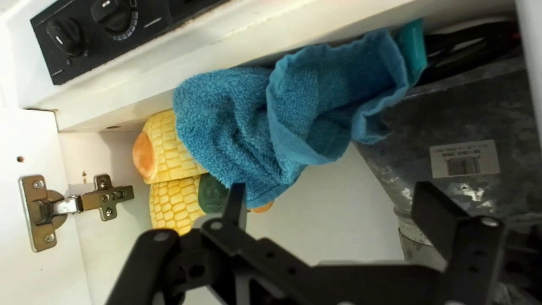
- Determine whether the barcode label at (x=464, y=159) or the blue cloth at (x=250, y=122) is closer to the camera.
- The blue cloth
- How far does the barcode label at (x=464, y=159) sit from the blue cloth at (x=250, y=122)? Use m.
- 0.198 m
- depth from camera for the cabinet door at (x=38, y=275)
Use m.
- 0.264 m
